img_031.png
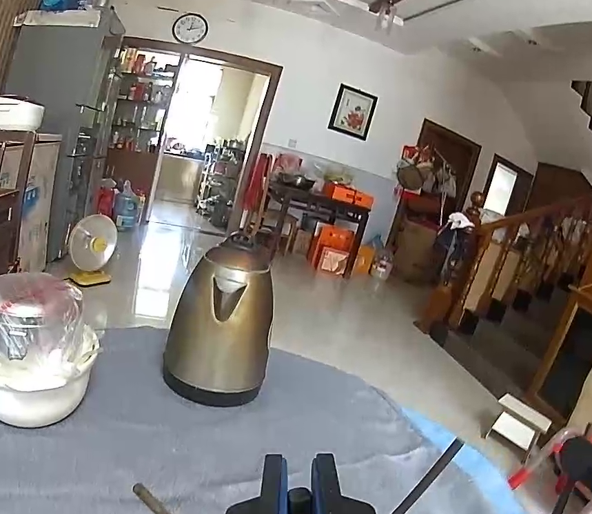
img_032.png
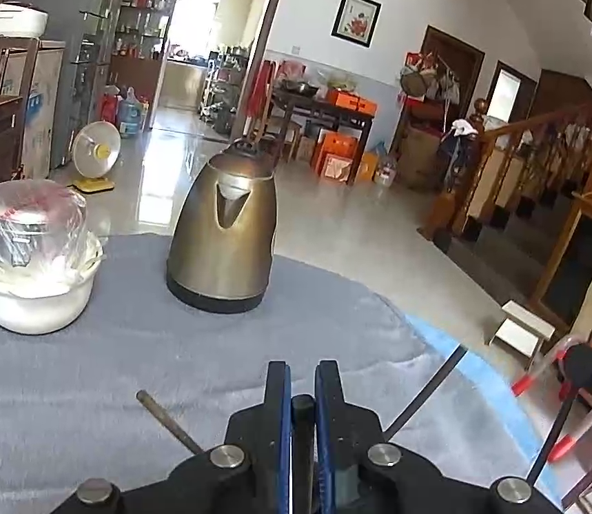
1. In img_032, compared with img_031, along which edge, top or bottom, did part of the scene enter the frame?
bottom
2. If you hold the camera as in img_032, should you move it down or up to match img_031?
up
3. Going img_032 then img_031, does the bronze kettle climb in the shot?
no
